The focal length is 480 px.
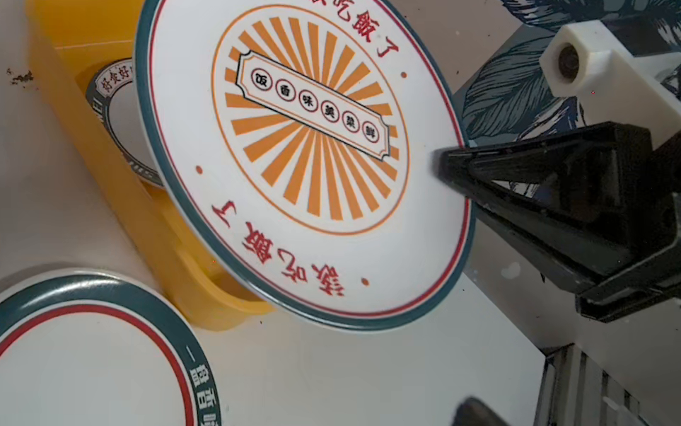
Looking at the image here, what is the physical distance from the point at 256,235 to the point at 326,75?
0.312ft

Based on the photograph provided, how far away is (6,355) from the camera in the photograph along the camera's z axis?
273 millimetres

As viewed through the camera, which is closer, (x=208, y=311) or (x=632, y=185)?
(x=632, y=185)

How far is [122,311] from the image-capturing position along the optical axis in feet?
1.101

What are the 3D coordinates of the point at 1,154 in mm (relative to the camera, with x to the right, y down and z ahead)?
(-281, -43, 341)

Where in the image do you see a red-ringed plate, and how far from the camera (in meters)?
[85,425], 0.290 meters

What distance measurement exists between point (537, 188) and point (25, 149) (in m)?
0.377

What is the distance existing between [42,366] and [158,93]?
0.224 metres

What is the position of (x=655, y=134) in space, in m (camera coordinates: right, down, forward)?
(0.144, -0.038, 0.270)

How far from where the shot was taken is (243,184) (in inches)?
7.30

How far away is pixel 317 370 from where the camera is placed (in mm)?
435

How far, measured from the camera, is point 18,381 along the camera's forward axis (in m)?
0.273

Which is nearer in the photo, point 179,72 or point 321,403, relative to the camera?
point 179,72

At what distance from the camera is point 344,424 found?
423mm

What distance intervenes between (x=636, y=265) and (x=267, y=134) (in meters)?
0.157

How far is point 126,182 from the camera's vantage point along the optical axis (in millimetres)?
333

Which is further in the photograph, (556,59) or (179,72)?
(556,59)

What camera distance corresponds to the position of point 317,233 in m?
0.205
